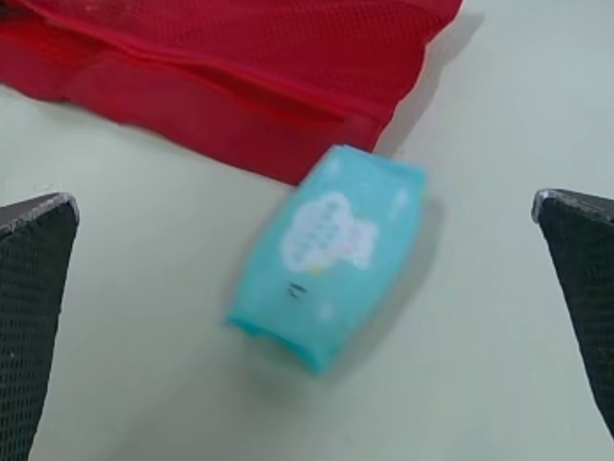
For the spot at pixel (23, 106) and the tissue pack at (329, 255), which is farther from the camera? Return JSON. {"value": "spot at pixel (23, 106)"}
